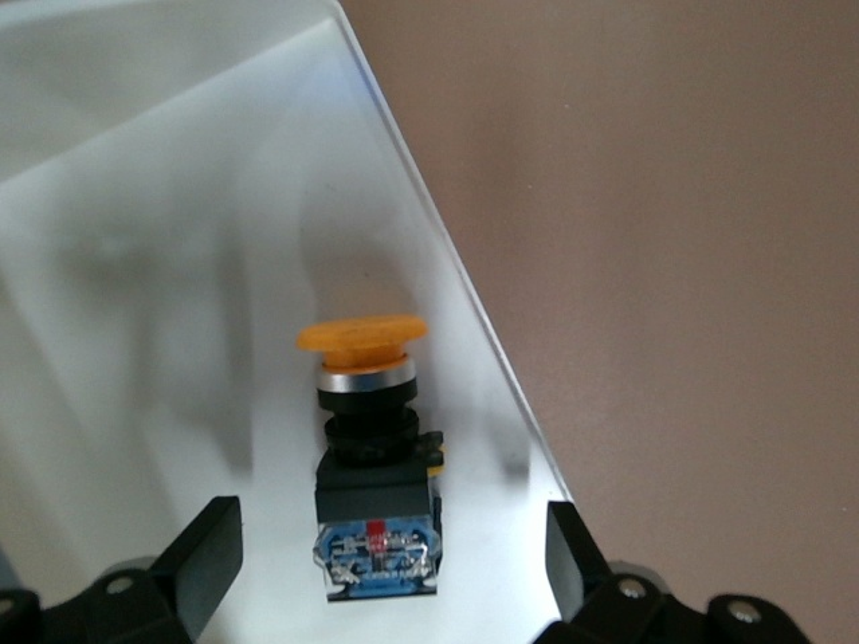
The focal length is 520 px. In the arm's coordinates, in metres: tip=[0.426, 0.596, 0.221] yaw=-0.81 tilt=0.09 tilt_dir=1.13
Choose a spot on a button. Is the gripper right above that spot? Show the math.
Button: pixel (369, 450)
Spot straight below the gripper: (398, 513)
Gap right in the image ≈ -0.007 m
Gap up in the image ≈ 0.025 m
Image right, in the arm's axes = (cos(yaw), sin(yaw)) = (cos(-0.81), sin(-0.81)) = (0.689, -0.724)
Image up, in the arm's axes = (-sin(yaw), cos(yaw)) = (0.724, 0.689)
Move = gap right * image right + gap up * image up = -0.007 * (0.689, -0.724) + 0.025 * (0.724, 0.689) = (0.013, 0.022) m
New position = tip + move = (0.426, 0.596) + (0.013, 0.022) = (0.439, 0.618) m
Length of the move = sqrt(0.013^2 + 0.022^2) = 0.026 m
Lined up (within 0.02 m)? 0.026 >= 0.02, so no
